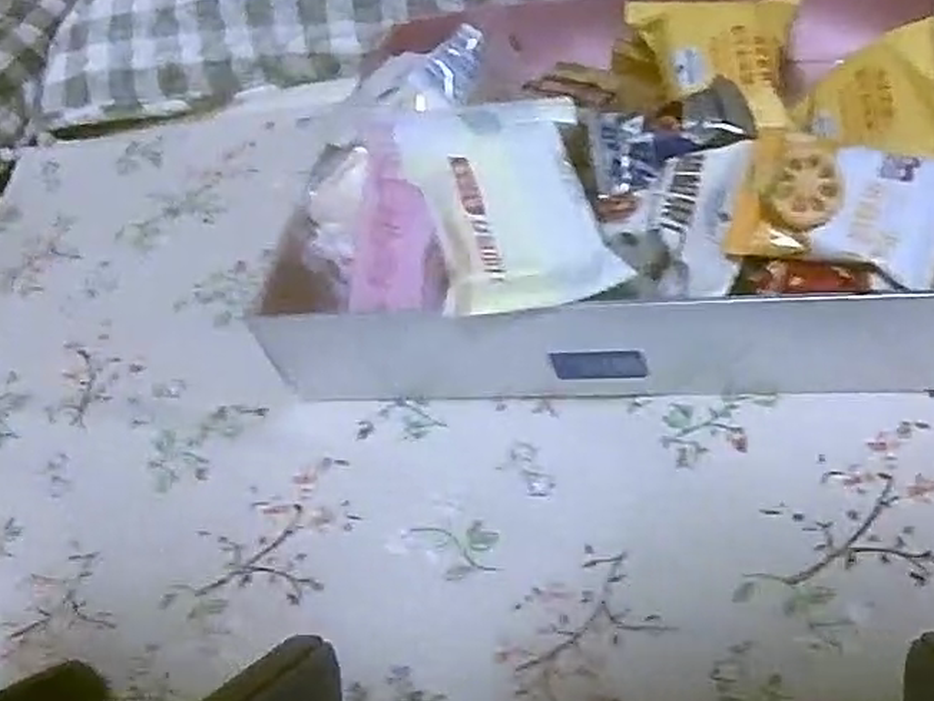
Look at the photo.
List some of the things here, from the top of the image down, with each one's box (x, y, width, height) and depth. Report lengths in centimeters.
- white snack packet: [395, 100, 240, 215]; 33.7 cm
- yellow snack packet: [725, 129, 119, 130]; 33.4 cm
- pink snack packet: [347, 133, 99, 180]; 36.5 cm
- white snack packet: [653, 142, 101, 158]; 34.5 cm

